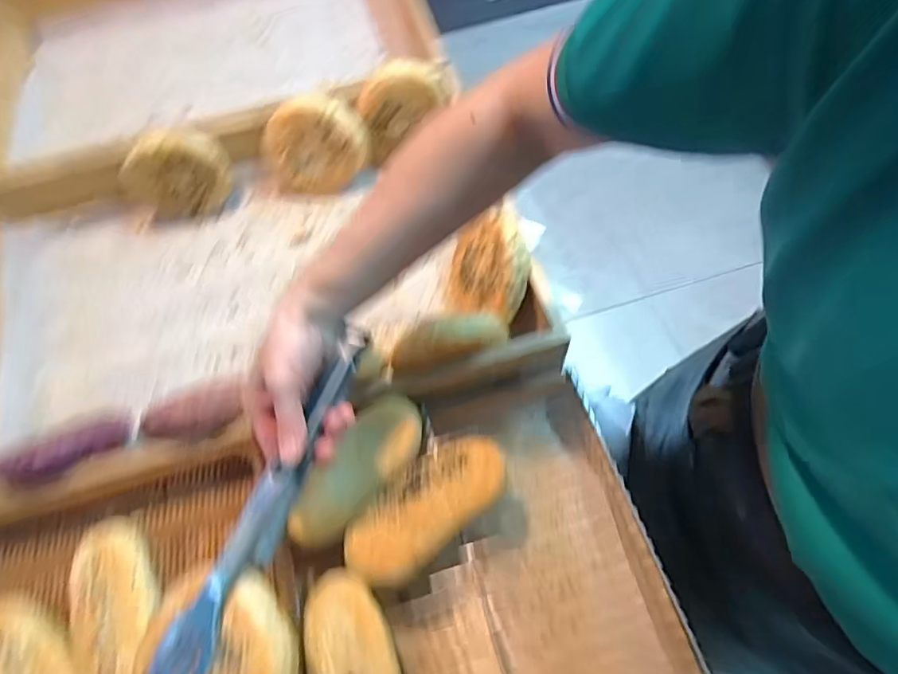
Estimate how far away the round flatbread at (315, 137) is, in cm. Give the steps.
Opposite edges: (261, 143), (369, 143)
True size: about 13.3 cm
Size in pixels = 369 - 261 = 108 px
Focal length: about 550 px
Distance from the camera = focal length * true size / size in pixels = 550 * 13.3 / 108 = 67.7 cm
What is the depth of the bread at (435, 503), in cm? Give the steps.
Opposite edges: (355, 574), (495, 442)
True size: about 16.6 cm
Size in pixels = sqrt((495 - 355)^2 + (574 - 442)^2) = 192 px
Distance from the camera = focal length * true size / size in pixels = 550 * 16.6 / 192 = 47.6 cm
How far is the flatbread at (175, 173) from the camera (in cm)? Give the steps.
Opposite edges: (117, 175), (232, 174)
True size: about 13.6 cm
Size in pixels = sqrt((232 - 117)^2 + (175 - 174)^2) = 115 px
Distance from the camera = focal length * true size / size in pixels = 550 * 13.6 / 115 = 65.0 cm
